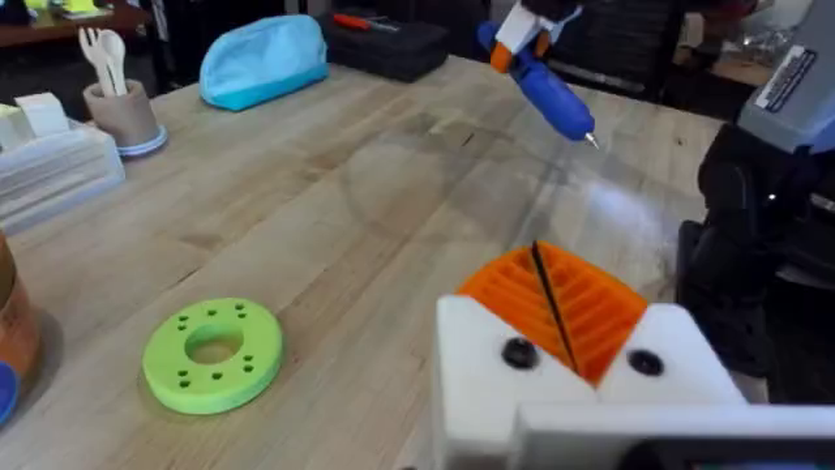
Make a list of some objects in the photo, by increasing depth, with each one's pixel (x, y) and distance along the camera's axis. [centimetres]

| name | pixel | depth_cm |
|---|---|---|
| green round disc | [215, 355] | 33.6 |
| clear plastic box | [42, 178] | 44.2 |
| brown cup | [129, 119] | 51.5 |
| white coaster | [149, 146] | 53.8 |
| light blue pouch | [255, 63] | 66.6 |
| black case | [409, 54] | 77.1 |
| red screwdriver | [350, 21] | 81.5 |

